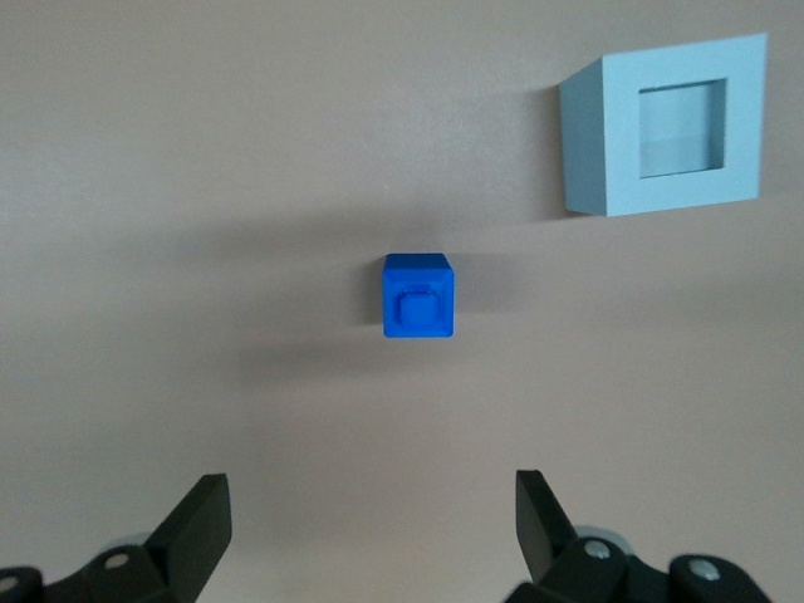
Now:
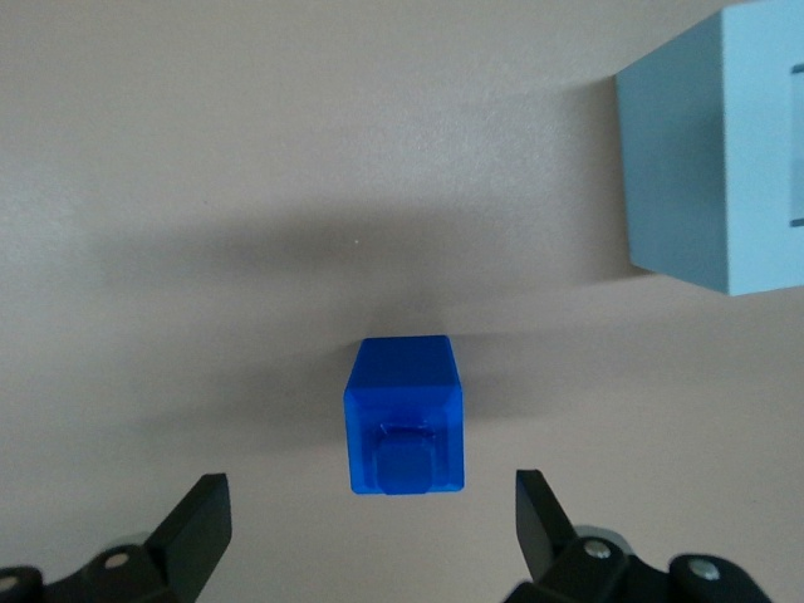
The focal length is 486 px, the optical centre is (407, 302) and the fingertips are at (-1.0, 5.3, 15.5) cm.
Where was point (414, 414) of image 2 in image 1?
[424, 285]
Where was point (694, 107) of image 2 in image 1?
[592, 109]
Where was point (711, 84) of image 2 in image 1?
[599, 97]
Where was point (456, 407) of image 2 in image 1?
[449, 282]
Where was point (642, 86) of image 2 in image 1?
[571, 93]
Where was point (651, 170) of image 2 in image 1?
[575, 146]
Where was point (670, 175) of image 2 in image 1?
[583, 149]
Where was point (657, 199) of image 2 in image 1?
[578, 164]
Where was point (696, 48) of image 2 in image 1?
[592, 75]
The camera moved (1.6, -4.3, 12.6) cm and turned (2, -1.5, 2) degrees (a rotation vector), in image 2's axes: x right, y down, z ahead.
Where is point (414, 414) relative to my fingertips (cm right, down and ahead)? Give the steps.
Match in image 1: (424, 285)
Lens distortion: small
With the camera's turn undone = (424, 285) rotated by (-2, 1.5, -2) degrees = (436, 301)
Disparity in y = 301 - 414 = -113 px
Pixels from centre = 301 - 302 = -1 px
Depth = (focal length · move down - pixels from centre · move ahead) / disparity = (486 · (-4.3) - (-1) · 12.6) / (-113) = (-2089.8 - (-12.6)) / (-113) = -2077.2 / (-113) = 18.4 cm
Right of the camera = (x - centre x) · depth / focal length = (414 - 407) · 18.4 / 486 = 0.3 cm
Down from the camera = (y - centre y) · depth / focal length = (414 - 302) · 18.4 / 486 = 4.2 cm
Offset = (right, down, depth) - fingertips = (0.3, 4.2, 18.4) - (-1.0, 5.3, 15.5) = (1.3, -1.1, 2.9) cm
Would the fingertips close on that exact spot? no
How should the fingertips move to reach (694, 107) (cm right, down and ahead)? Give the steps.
Match in image 1: (592, 109)
Lens distortion: small
With the camera's turn undone = (592, 109) rotated by (-2, 1.5, -2) degrees = (598, 120)
Disparity in x = 598 - 694 = -96 px
Pixels from centre = 598 - 407 = 191 px
Depth = (focal length · move right - pixels from centre · move ahead) / disparity = (486 · 1.6 - 191 · 12.6) / (-96) = (777.6 - 2406.6) / (-96) = -1629 / (-96) = 17.0 cm
Right of the camera ≈ 10.2 cm
Down from the camera ≈ -6.9 cm
Offset = (right, down, depth) - fingertips = (10.2, -6.9, 17.0) - (-1.0, 5.3, 15.5) = (11.2, -12.2, 1.5) cm
Would the fingertips close on that exact spot? no
